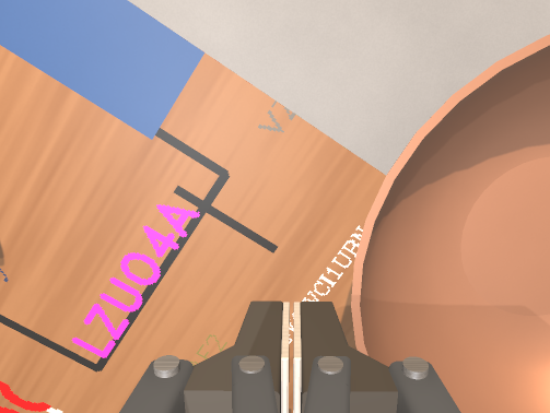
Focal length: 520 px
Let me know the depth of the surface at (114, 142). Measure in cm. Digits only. 21.1
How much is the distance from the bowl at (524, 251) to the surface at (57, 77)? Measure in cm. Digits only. 20.3
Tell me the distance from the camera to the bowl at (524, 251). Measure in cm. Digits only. 22.1
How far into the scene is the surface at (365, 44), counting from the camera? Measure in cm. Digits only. 19.9
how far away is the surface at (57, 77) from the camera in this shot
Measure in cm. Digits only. 20.3
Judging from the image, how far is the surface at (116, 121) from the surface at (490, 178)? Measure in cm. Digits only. 15.2
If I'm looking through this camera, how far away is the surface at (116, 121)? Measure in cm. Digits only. 20.8
